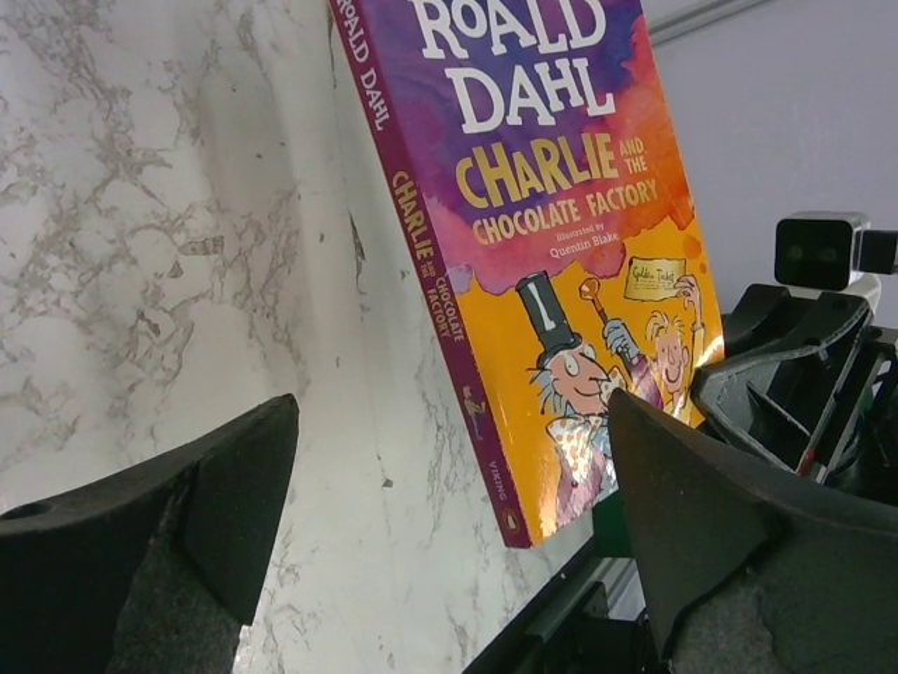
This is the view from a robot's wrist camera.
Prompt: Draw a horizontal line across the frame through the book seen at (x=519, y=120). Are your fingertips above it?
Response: no

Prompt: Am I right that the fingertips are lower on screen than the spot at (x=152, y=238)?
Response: yes

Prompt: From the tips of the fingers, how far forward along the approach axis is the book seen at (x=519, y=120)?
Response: 0.093 m

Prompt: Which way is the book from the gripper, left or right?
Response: right

